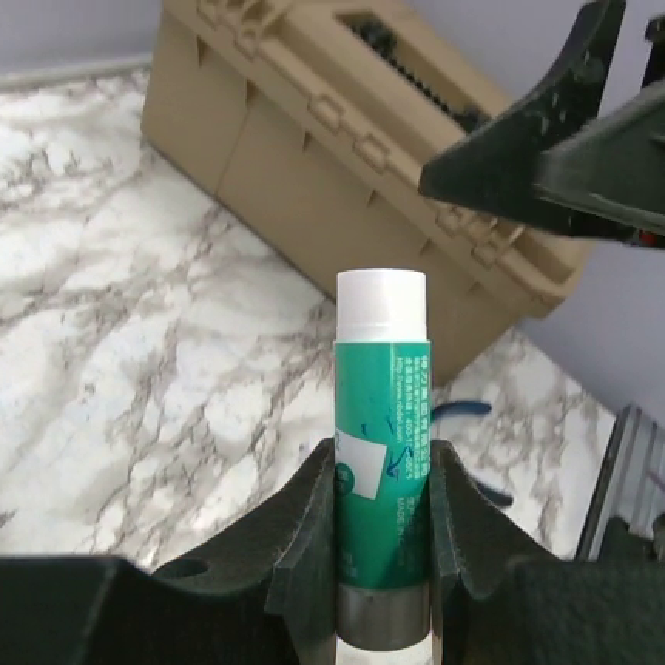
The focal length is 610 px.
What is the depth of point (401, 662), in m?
0.449
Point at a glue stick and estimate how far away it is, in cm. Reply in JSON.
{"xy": [381, 340], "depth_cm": 11.4}
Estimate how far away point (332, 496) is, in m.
0.118
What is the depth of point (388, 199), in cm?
51.0
